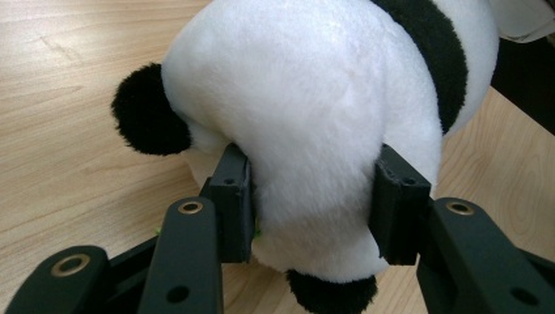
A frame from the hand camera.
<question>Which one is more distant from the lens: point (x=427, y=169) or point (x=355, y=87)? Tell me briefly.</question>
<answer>As for point (x=427, y=169) and point (x=355, y=87), the farther away is point (x=427, y=169).</answer>
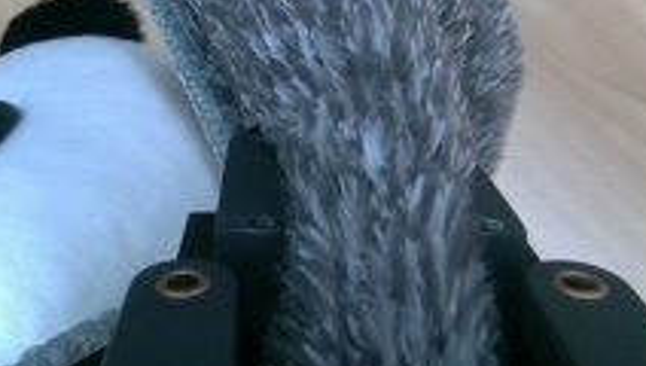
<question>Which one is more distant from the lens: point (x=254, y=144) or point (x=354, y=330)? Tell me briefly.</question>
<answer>As for point (x=254, y=144) and point (x=354, y=330), the farther away is point (x=254, y=144).</answer>
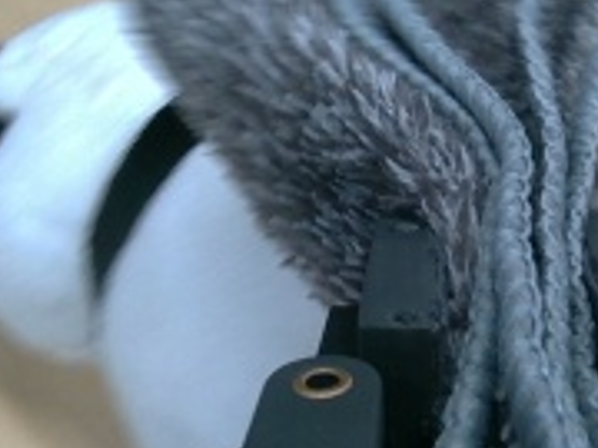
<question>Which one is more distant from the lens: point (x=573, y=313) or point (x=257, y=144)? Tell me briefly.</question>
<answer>As for point (x=573, y=313) and point (x=257, y=144), the farther away is point (x=257, y=144).</answer>
